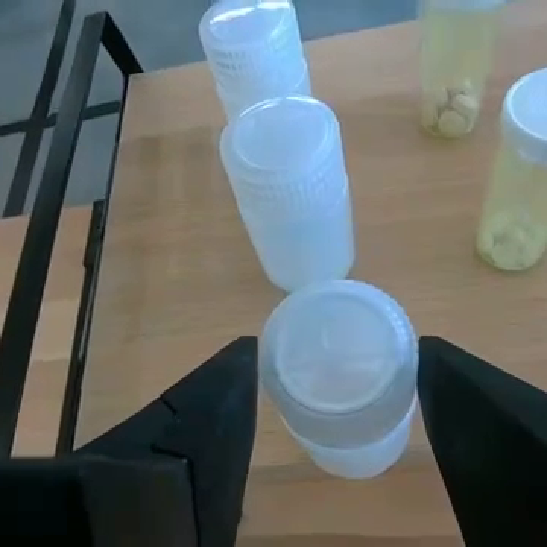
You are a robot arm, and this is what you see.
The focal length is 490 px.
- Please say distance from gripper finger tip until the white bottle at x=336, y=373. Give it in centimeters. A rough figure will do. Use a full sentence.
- Distance from the claw tips to the white bottle at x=336, y=373 is estimated at 2 cm.
